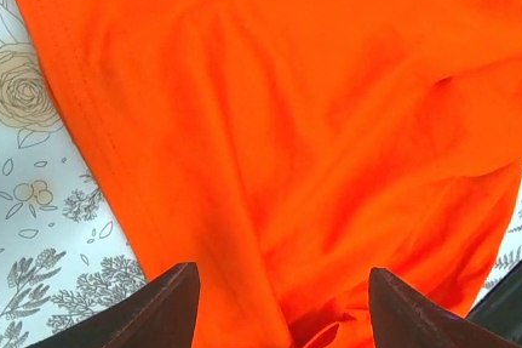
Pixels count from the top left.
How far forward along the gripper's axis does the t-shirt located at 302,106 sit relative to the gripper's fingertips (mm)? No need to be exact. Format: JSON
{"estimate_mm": 141}
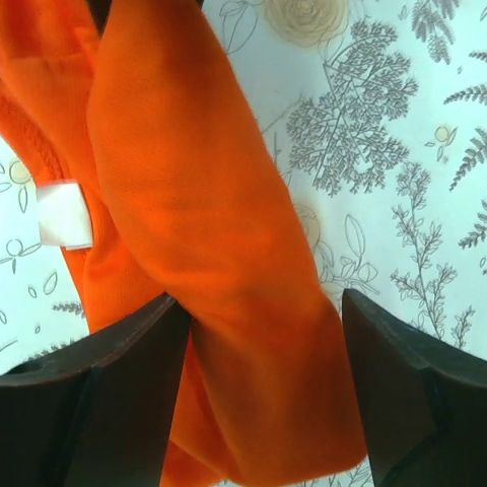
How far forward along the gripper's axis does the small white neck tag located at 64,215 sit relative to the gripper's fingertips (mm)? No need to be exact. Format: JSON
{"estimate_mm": 27}
